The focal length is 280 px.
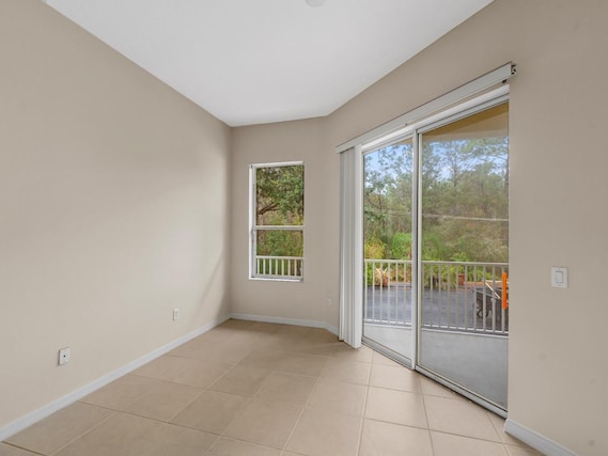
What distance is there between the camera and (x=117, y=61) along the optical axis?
243cm

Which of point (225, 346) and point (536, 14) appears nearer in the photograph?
point (536, 14)

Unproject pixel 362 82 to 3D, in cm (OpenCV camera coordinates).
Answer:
(61, -149, 282)

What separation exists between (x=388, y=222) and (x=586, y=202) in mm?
1655

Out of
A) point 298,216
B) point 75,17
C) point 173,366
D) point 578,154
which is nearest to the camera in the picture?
point 578,154

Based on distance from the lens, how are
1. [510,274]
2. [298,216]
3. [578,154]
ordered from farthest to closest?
[298,216], [510,274], [578,154]

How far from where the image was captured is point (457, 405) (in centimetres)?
199

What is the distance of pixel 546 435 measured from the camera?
1.52m

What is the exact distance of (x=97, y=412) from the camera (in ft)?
6.52

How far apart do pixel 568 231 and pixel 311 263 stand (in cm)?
271

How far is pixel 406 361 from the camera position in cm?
263

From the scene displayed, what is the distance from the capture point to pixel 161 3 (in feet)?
6.13

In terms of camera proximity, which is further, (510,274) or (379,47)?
(379,47)

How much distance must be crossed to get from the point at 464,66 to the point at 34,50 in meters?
2.91

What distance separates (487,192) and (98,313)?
3179 mm

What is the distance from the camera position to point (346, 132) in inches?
128

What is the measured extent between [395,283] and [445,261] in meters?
0.95

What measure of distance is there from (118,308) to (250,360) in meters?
1.29

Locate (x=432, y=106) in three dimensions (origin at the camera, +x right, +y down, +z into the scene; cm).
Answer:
(102, -96, 215)

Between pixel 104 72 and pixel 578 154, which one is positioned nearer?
pixel 578 154

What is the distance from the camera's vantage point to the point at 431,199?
2.42 m

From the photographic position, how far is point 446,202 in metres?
2.30

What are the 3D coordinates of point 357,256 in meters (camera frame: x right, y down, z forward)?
(0.60, 0.32, 3.08)
